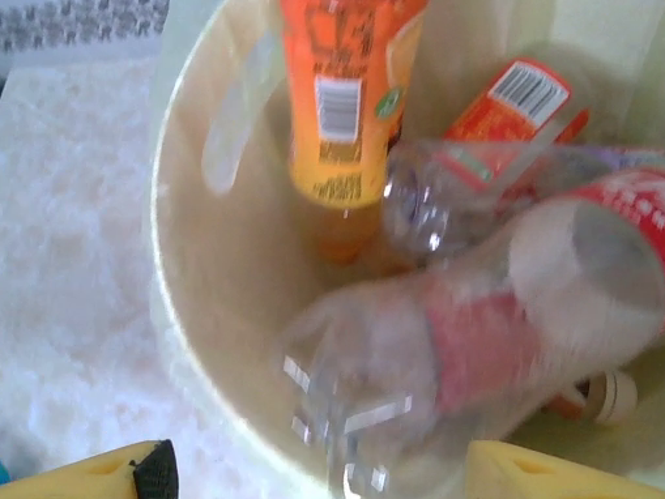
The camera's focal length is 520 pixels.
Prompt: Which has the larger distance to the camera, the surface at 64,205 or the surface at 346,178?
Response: the surface at 64,205

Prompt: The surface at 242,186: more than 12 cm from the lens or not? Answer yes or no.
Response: yes

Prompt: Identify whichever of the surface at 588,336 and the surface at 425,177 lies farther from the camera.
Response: the surface at 425,177

